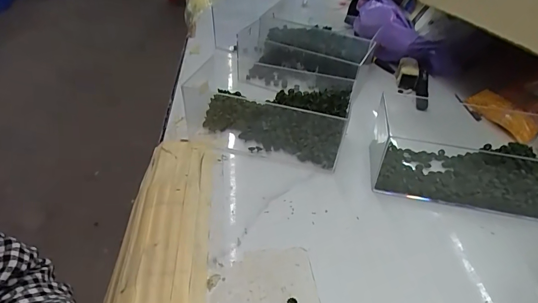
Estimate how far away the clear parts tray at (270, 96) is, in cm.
48.0
